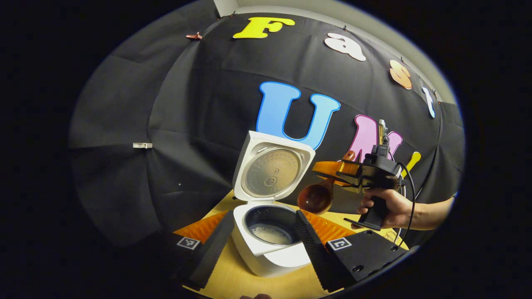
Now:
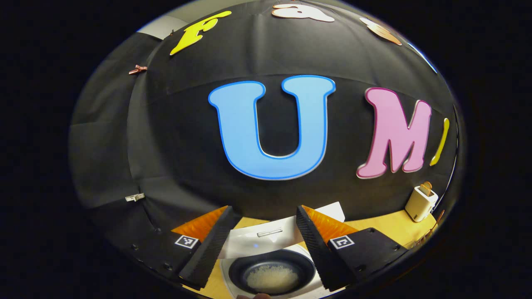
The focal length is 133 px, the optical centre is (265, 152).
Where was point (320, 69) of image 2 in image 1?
[335, 95]
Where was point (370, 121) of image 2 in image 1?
[352, 134]
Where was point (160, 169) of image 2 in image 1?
[181, 126]
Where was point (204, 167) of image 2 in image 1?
[229, 133]
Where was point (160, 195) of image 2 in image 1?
[167, 149]
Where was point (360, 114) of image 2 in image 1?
[348, 128]
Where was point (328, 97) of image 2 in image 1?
[333, 112]
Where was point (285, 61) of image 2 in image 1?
[318, 83]
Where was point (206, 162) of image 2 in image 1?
[233, 129]
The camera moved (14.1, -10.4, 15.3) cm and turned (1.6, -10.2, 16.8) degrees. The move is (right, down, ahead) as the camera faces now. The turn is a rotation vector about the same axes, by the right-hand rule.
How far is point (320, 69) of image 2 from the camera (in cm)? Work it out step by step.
In image 1: (335, 95)
Lens distortion: too large to triangulate
Depth ≈ 25.2 cm
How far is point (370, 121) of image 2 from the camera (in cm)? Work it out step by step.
In image 1: (352, 134)
Lens distortion: too large to triangulate
Depth ≈ 26.8 cm
